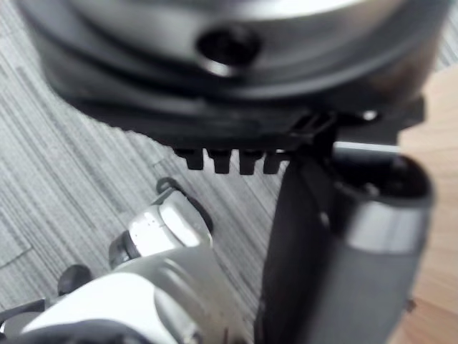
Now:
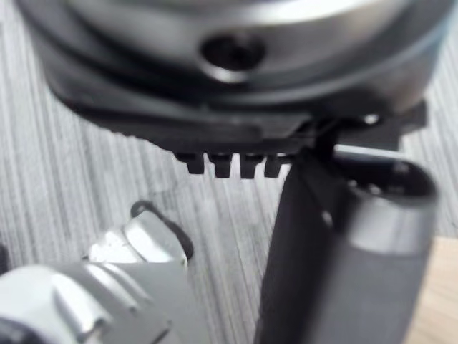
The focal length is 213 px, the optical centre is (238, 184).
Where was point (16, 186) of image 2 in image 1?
[27, 201]
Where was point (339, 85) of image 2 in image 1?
moved
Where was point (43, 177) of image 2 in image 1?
[46, 184]
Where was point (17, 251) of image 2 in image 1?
[54, 254]
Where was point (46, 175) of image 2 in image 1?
[48, 182]
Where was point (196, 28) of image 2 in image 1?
moved
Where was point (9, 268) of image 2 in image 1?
[55, 273]
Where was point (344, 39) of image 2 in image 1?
moved
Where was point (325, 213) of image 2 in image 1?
on the gripper
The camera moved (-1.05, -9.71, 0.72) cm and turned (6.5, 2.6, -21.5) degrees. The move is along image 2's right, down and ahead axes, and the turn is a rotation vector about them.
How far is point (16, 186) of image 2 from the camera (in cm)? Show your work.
Same point in image 1: (27, 201)
Lens distortion: small
With the camera's turn undone = (27, 201) rotated by (-6.5, -2.6, 21.5) degrees = (13, 142)
Disparity in y = 142 − 186 = -44 px
Pixels from centre = 142 − 184 = -42 px
Depth = (focal length × move down − pixels from centre × move ahead) ÷ disparity = (213 × (-9.71) − (-42) × 0.72) ÷ (-44) = (-2068.23 − (-30.24)) ÷ (-44) = -2037.99 ÷ (-44) = 46.3 cm
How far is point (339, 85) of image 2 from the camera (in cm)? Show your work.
Same point in image 1: it moved, so can't triangulate
Estimated depth ≈ 4.7 cm
